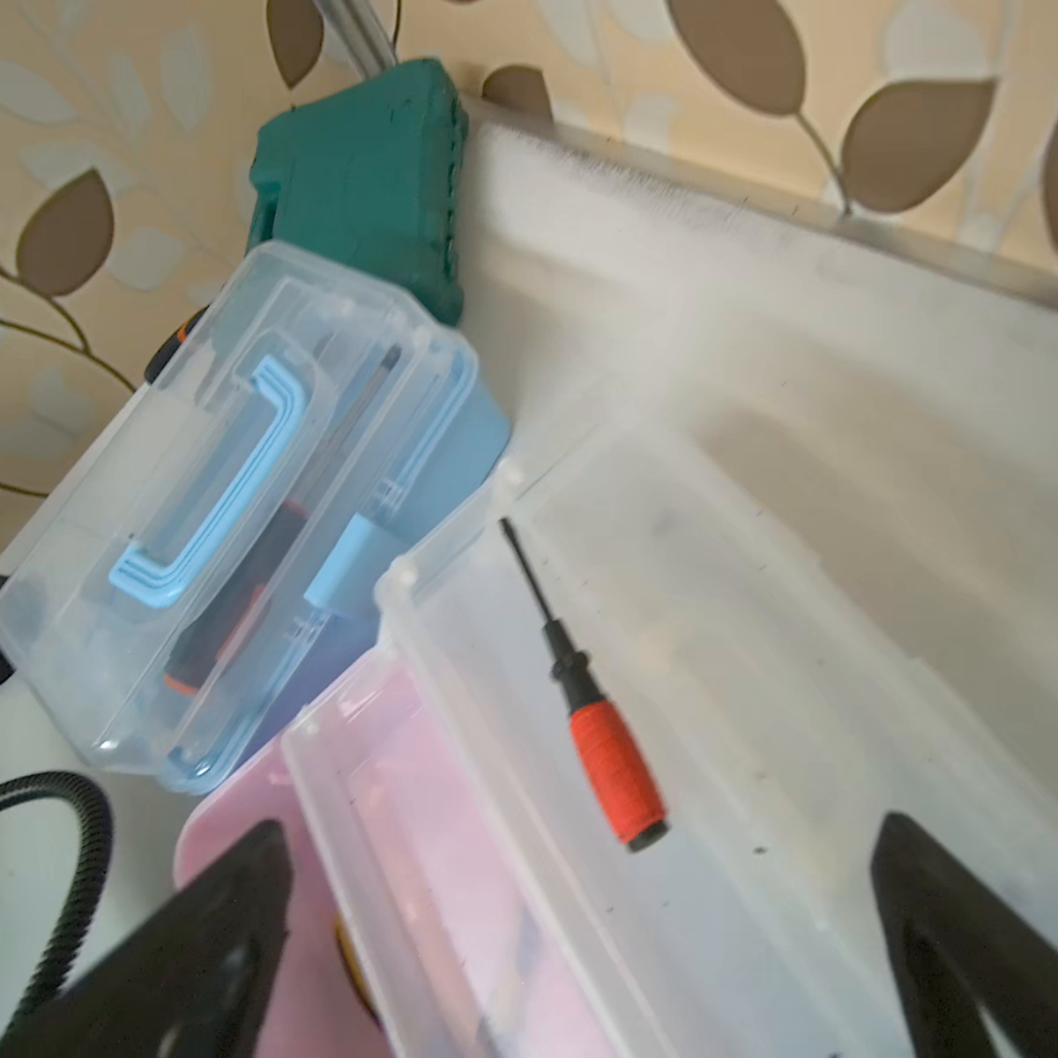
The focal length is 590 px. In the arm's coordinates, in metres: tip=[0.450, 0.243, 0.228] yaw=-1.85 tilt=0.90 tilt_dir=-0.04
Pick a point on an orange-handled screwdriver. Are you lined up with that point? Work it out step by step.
Orange-handled screwdriver: at (610, 755)
Where the gripper would land, going straight down: (650, 830)
Error right in the picture ≈ -0.011 m
Error up in the picture ≈ 0.020 m
Picture right, in the arm's axes = (cos(yaw), sin(yaw)) = (cos(-1.85), sin(-1.85)) = (-0.276, -0.961)
Picture up, in the arm's axes = (-sin(yaw), cos(yaw)) = (0.961, -0.276)
Move = error right · picture right + error up · picture up = -0.011 · (-0.276, -0.961) + 0.020 · (0.961, -0.276) = (0.022, 0.005) m
Target = tip + move = (0.450, 0.243) + (0.022, 0.005) = (0.472, 0.248) m
Length of the move = √(0.022² + 0.005²) = 0.023 m
Lined up (within 0.02 m)? 0.023 ≥ 0.02, so no
